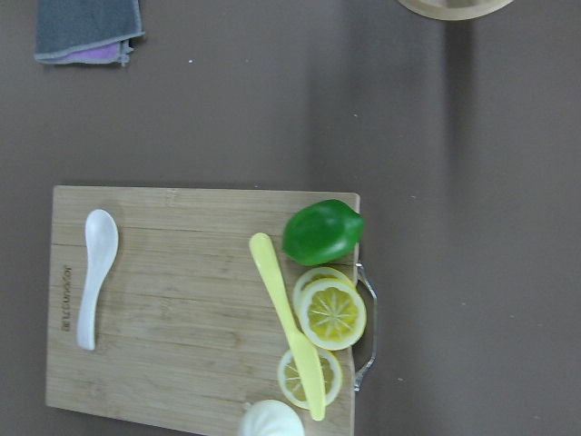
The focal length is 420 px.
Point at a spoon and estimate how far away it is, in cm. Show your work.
Location: (102, 236)
Edges: (92, 350), (103, 211)
Apparent size = √((103 - 92)² + (350 - 211)²) = 139 px
Actual size ≈ 14.6 cm
Distance = focal length · actual size / apparent size = 420 · 14.6 / 139 = 44.1 cm
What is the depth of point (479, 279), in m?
0.36
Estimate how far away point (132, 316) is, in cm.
42.9
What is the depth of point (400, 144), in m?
0.38
